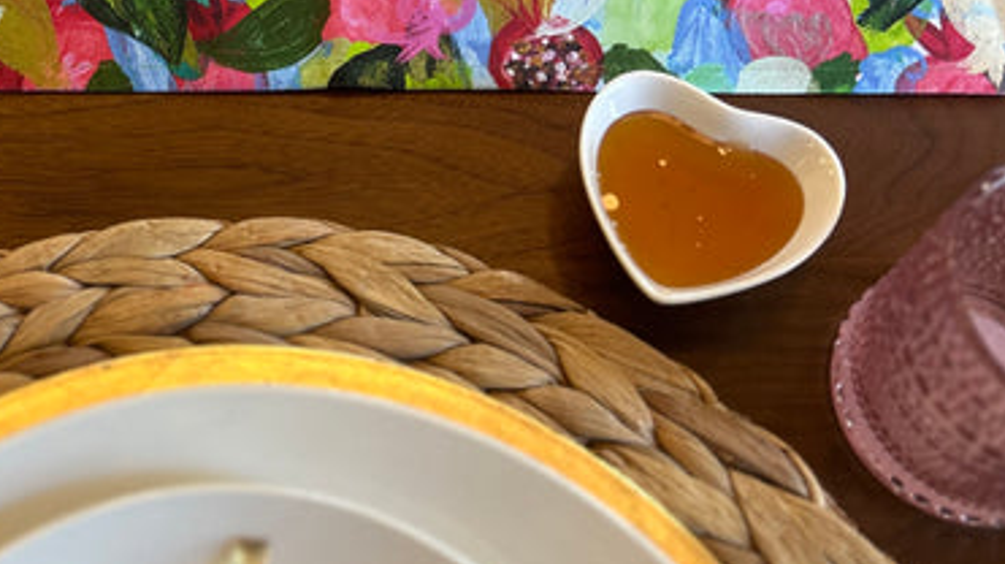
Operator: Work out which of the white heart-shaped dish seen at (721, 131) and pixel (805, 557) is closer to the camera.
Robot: pixel (805, 557)
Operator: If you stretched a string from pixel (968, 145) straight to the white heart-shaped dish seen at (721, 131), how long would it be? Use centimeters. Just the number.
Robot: 8.7
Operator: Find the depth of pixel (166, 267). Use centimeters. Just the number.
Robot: 46.7
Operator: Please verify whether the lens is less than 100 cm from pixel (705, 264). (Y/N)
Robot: Y.
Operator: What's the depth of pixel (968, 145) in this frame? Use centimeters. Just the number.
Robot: 55.6
